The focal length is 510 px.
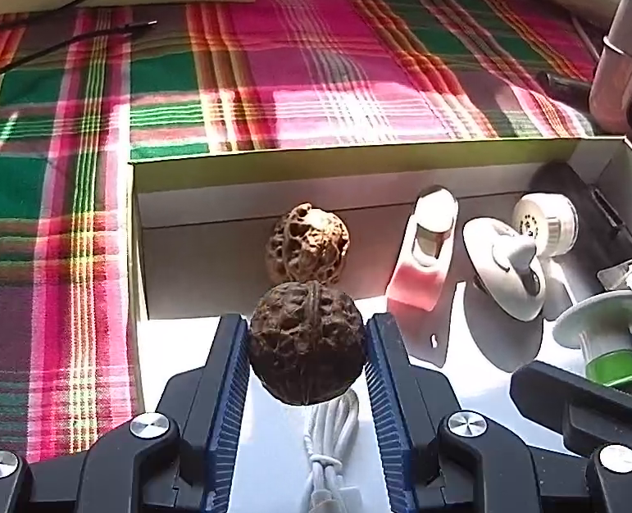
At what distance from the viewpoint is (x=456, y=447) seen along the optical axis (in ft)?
0.26

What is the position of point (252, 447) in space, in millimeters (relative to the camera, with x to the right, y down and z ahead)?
(-19, 58, 145)

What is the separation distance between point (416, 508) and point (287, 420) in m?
0.09

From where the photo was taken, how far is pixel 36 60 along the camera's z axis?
246mm

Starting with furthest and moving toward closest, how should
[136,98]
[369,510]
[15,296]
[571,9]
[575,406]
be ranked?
[571,9] → [136,98] → [15,296] → [369,510] → [575,406]

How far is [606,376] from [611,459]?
0.07 meters

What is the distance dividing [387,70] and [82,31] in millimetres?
193

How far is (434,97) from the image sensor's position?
27.8cm

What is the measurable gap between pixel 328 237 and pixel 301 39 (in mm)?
184

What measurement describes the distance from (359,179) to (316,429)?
0.10 m

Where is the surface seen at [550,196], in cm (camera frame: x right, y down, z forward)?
(10.0, -2.4, 19.8)

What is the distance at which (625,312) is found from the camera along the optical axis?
13.3 centimetres

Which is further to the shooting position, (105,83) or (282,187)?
(105,83)

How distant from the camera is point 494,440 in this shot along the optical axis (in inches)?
3.06

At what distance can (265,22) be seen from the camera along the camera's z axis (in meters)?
0.30

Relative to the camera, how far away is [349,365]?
0.381 ft

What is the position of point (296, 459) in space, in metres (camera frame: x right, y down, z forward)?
(-0.006, 0.062, 0.145)

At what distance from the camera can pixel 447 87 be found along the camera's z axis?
0.946 feet

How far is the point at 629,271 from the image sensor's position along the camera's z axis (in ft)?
0.63

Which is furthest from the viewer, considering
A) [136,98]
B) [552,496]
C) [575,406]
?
[136,98]

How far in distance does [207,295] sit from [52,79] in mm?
163

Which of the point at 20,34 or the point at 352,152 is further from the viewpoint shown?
the point at 20,34
